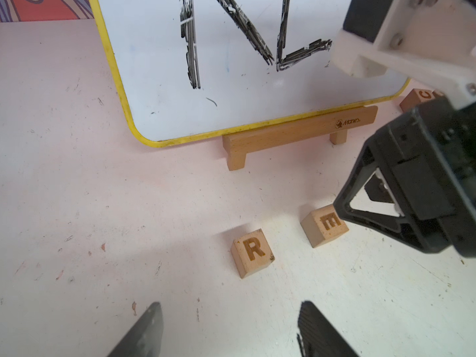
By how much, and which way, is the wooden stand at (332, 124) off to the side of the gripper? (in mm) right: 116 mm
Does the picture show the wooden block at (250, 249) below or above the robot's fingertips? above
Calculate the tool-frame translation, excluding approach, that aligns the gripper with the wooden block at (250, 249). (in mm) right: 18 mm and down: 46 mm
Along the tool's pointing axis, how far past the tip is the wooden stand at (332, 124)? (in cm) 19.4 cm
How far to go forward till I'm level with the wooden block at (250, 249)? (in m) 0.092 m
